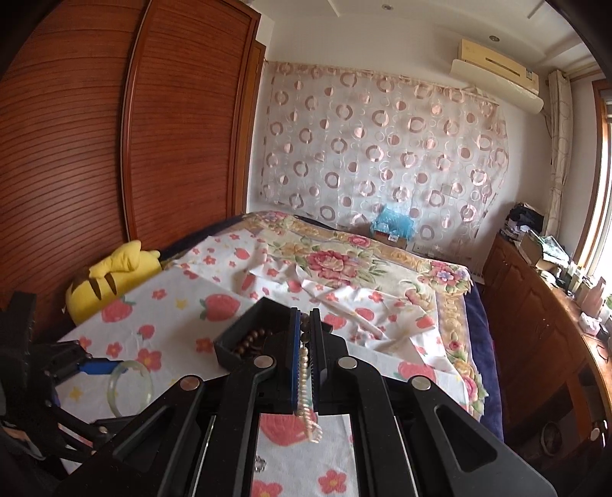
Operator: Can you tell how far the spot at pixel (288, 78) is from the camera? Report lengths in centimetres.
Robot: Looks like 175.4 cm.
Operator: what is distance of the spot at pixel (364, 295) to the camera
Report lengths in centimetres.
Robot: That's 97.0 cm.
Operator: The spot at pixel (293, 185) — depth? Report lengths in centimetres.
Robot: Depth: 220.5 cm.
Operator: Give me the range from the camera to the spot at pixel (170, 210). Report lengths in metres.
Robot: 0.979 m, roughly.
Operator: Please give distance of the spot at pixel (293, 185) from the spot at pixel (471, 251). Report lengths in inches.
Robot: Around 70.9 in, point to point.
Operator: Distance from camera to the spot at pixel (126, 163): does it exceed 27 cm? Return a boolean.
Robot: true
